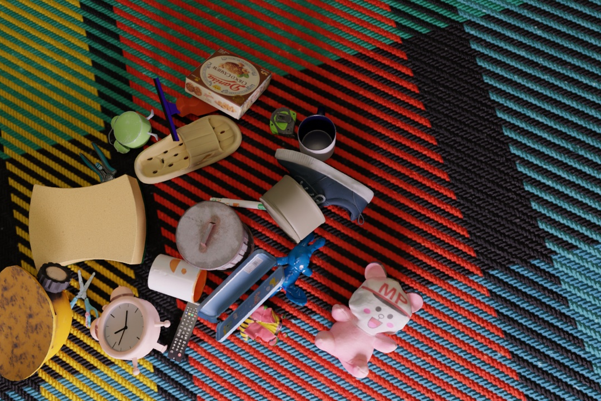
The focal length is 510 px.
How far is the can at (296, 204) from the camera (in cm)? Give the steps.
Edges: (273, 185), (312, 231)
Physical span across the view ≈ 12.5 cm
Span in pixels = √((312 - 273)² + (231 - 185)²) = 60 px
Distance = focal length · physical span / span in pixels = 510 · 12.5 / 60 = 106.2 cm
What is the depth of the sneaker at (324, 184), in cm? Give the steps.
Edges: (274, 154), (367, 205)
Physical span across the view ≈ 22.5 cm
Span in pixels = √((367 - 274)² + (205 - 154)²) = 106 px
Distance = focal length · physical span / span in pixels = 510 · 22.5 / 106 = 108.3 cm
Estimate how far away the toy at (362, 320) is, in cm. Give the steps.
Edges: (415, 292), (349, 373)
Physical span across the view ≈ 21.0 cm
Span in pixels = √((415 - 349)² + (373 - 292)²) = 104 px
Distance = focal length · physical span / span in pixels = 510 · 21.0 / 104 = 103.0 cm
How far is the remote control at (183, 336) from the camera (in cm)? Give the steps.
Edges: (194, 302), (174, 360)
Physical span across the view ≈ 13.3 cm
Span in pixels = √((194 - 174)² + (360 - 302)²) = 61 px
Distance = focal length · physical span / span in pixels = 510 · 13.3 / 61 = 111.2 cm
